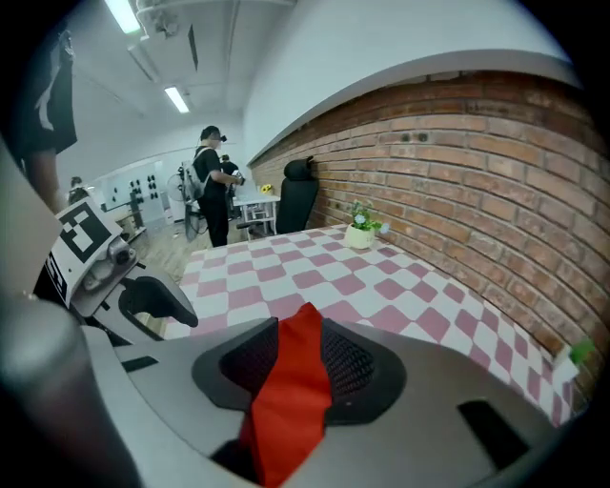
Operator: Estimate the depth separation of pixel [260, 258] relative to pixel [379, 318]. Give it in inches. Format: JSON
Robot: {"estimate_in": 8.7}
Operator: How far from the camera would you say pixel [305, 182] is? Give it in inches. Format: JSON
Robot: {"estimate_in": 37.5}
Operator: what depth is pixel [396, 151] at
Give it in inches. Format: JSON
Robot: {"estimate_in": 17.5}
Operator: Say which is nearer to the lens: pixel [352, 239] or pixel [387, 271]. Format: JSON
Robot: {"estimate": "pixel [387, 271]"}
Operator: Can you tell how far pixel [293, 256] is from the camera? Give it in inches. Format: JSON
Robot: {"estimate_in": 19.6}
